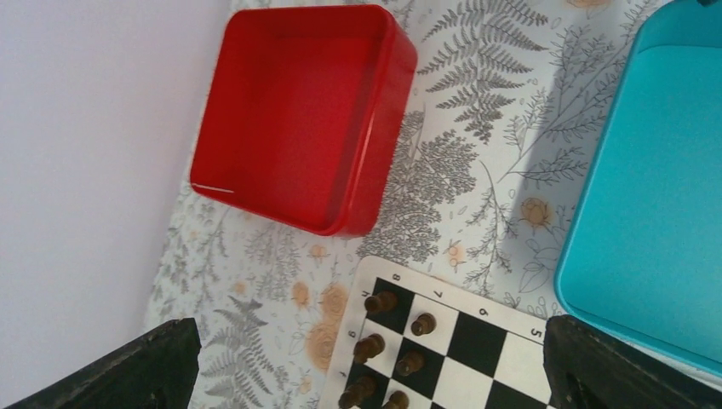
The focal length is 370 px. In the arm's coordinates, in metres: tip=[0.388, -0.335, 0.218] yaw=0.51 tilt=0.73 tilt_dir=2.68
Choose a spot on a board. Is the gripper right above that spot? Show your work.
Board: pixel (482, 370)
Where the gripper would land: (495, 284)
Error right in the image ≈ -0.012 m
Error up in the image ≈ -0.063 m
Image right, in the arm's axes = (cos(yaw), sin(yaw)) = (cos(0.51), sin(0.51)) = (0.873, 0.488)
Image up, in the arm's axes = (-sin(yaw), cos(yaw)) = (-0.488, 0.873)
Move = error right × image right + error up × image up = -0.012 × (0.873, 0.488) + (-0.063) × (-0.488, 0.873) = (0.020, -0.061) m
Target = tip + move = (0.388, -0.335) + (0.020, -0.061) = (0.408, -0.396) m
Length of the move = √(0.020² + (-0.061)²) = 0.064 m
Lined up (within 0.02 m)? 0.064 ≥ 0.02, so no
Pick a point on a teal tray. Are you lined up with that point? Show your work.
Teal tray: pixel (638, 285)
Where the gripper would land: (495, 284)
Error right in the image ≈ 0.089 m
Error up in the image ≈ 0.002 m
Image right, in the arm's axes = (cos(yaw), sin(yaw)) = (cos(0.51), sin(0.51)) = (0.873, 0.488)
Image up, in the arm's axes = (-sin(yaw), cos(yaw)) = (-0.488, 0.873)
Move = error right × image right + error up × image up = 0.089 × (0.873, 0.488) + 0.002 × (-0.488, 0.873) = (0.077, 0.045) m
Target = tip + move = (0.388, -0.335) + (0.077, 0.045) = (0.465, -0.290) m
Length of the move = √(0.077² + 0.045²) = 0.089 m
Lined up (within 0.02 m)? 0.089 ≥ 0.02, so no
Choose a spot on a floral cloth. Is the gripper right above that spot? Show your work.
Floral cloth: pixel (522, 59)
Where the gripper would land: (495, 284)
Error right in the image ≈ 0.033 m
Error up in the image ≈ 0.171 m
Image right, in the arm's axes = (cos(yaw), sin(yaw)) = (cos(0.51), sin(0.51)) = (0.873, 0.488)
Image up, in the arm's axes = (-sin(yaw), cos(yaw)) = (-0.488, 0.873)
Move = error right × image right + error up × image up = 0.033 × (0.873, 0.488) + 0.171 × (-0.488, 0.873) = (-0.055, 0.165) m
Target = tip + move = (0.388, -0.335) + (-0.055, 0.165) = (0.333, -0.170) m
Length of the move = √((-0.055)² + 0.165²) = 0.174 m
Lined up (within 0.02 m)? 0.174 ≥ 0.02, so no
